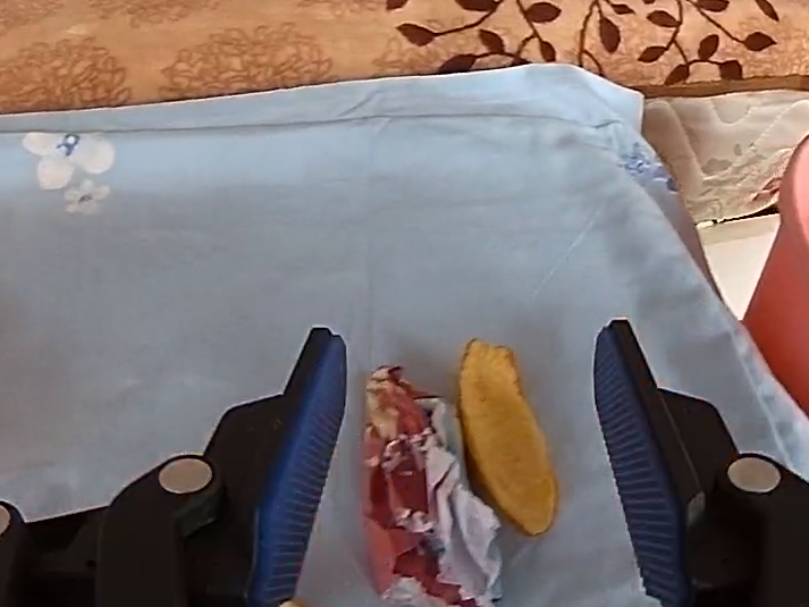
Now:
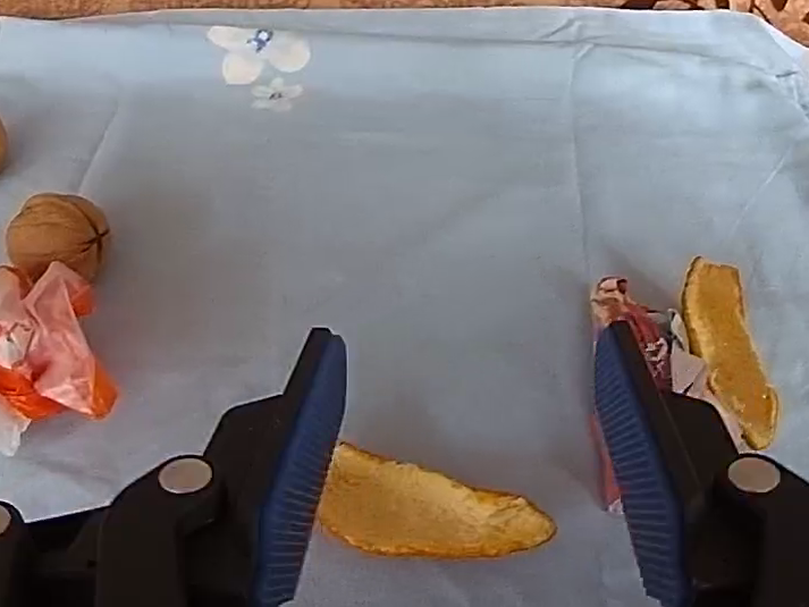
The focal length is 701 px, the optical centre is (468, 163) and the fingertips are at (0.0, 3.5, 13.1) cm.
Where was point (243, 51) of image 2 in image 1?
[54, 156]
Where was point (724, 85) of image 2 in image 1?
[533, 145]
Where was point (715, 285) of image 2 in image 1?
[492, 367]
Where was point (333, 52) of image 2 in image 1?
[136, 150]
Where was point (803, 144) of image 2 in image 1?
[616, 200]
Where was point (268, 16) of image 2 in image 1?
[79, 118]
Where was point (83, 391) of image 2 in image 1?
out of view
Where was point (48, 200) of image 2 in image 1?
out of view
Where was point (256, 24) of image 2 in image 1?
[66, 128]
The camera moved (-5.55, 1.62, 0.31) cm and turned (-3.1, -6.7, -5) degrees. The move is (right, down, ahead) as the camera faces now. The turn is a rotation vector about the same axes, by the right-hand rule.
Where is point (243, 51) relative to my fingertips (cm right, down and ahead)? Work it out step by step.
Same point in image 1: (54, 156)
Lens distortion: too large to triangulate
Estimated depth ~ 30.3 cm
Right of the camera ~ -10.2 cm
Down from the camera ~ -5.1 cm
From the fingertips = (right, down, depth) - fingertips = (-10.2, -5.1, 30.3) - (0.0, 3.5, 13.1) = (-10.2, -8.6, 17.2) cm
Would closing now pinch that exact spot? no
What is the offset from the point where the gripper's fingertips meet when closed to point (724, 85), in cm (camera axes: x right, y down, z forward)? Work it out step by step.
Same point in image 1: (533, 145)
Lens distortion: too large to triangulate
Estimated depth ~ 33.2 cm
Right of the camera ~ 12.8 cm
Down from the camera ~ -3.9 cm
From the fingertips = (right, down, depth) - fingertips = (12.8, -3.9, 33.2) - (0.0, 3.5, 13.1) = (12.8, -7.4, 20.1) cm
Would closing now pinch that exact spot? no
